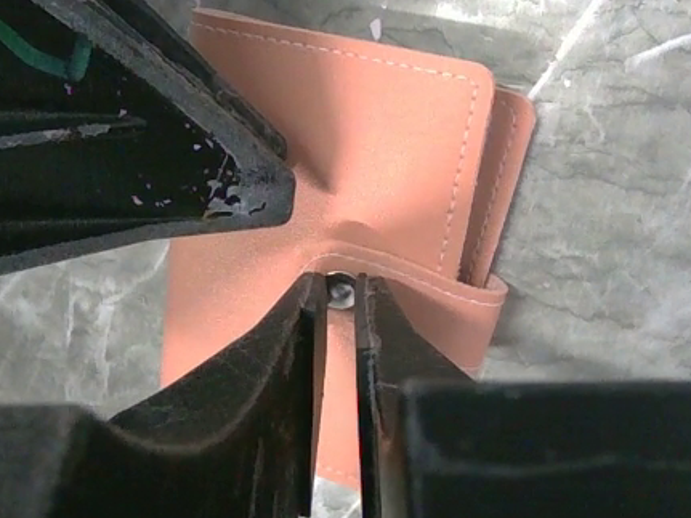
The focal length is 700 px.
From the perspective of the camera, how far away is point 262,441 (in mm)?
79

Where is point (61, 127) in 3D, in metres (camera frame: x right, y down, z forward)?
(-0.047, -0.022, 0.114)

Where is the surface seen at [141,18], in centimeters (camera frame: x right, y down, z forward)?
(-3.8, -4.5, 12.9)

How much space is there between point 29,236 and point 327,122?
2.45 inches

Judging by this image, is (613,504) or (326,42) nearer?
(613,504)

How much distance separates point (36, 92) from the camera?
0.370 ft

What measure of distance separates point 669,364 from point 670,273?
21 mm

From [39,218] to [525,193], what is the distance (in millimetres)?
98

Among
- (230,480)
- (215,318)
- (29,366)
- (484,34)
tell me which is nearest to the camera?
(230,480)

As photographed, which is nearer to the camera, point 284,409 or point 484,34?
point 284,409

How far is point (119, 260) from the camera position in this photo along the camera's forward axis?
20.6cm

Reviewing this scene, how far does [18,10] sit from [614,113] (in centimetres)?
11.0

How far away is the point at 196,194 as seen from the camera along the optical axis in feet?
0.435

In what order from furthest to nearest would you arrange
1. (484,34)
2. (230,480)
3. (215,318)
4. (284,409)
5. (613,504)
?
1. (215,318)
2. (484,34)
3. (284,409)
4. (230,480)
5. (613,504)

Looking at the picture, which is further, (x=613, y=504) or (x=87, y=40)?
(x=87, y=40)

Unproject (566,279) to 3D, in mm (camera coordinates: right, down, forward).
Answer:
(49, 4, 153)

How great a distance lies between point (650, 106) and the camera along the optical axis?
0.441 ft

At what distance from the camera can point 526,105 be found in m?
0.142

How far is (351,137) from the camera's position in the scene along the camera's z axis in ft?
0.479

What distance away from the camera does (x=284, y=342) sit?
0.105 metres

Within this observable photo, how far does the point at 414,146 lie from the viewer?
0.463ft
